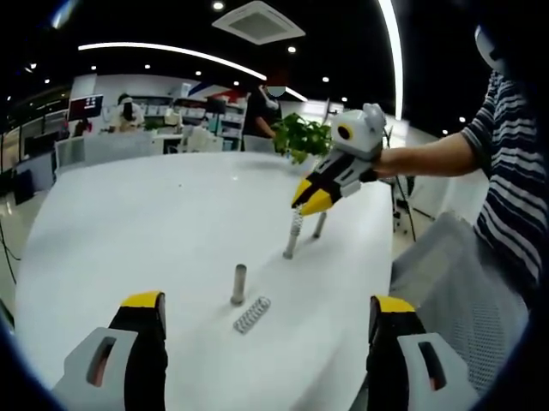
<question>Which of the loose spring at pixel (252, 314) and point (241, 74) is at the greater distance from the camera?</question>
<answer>point (241, 74)</answer>
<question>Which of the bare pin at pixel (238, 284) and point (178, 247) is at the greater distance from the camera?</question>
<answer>point (178, 247)</answer>
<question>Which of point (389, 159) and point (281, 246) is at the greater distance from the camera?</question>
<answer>point (281, 246)</answer>
